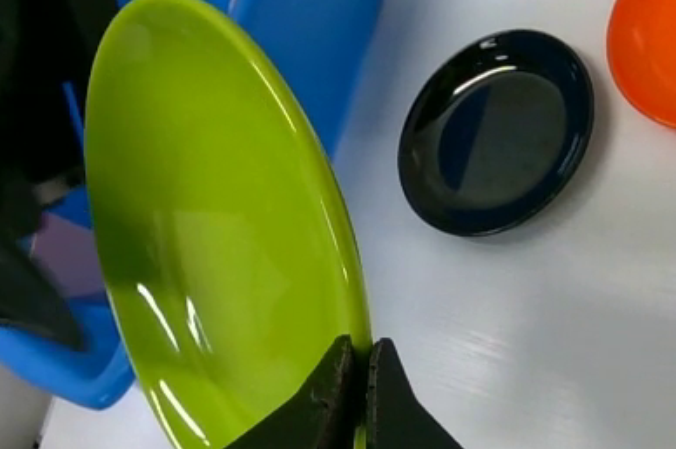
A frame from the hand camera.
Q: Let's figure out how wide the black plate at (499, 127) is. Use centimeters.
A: 14.8 cm
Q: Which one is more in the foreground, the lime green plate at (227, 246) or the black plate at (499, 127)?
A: the lime green plate
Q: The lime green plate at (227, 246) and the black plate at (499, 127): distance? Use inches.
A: 11.8 in
